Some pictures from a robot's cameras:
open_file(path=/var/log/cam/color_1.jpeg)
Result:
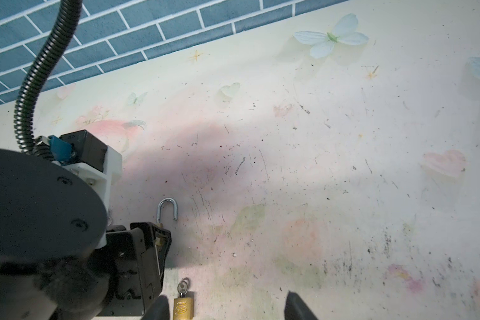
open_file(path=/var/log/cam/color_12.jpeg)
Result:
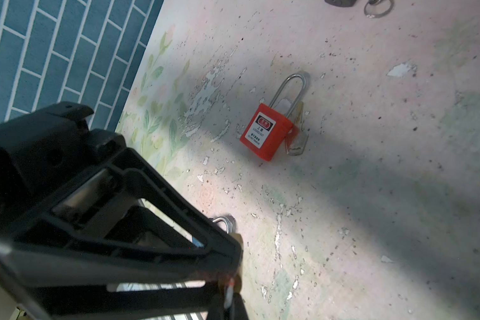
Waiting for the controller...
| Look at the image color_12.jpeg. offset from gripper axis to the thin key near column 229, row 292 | Right 3 millimetres and up 8 millimetres. |
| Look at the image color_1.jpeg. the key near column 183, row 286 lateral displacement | Left 44 millimetres. |
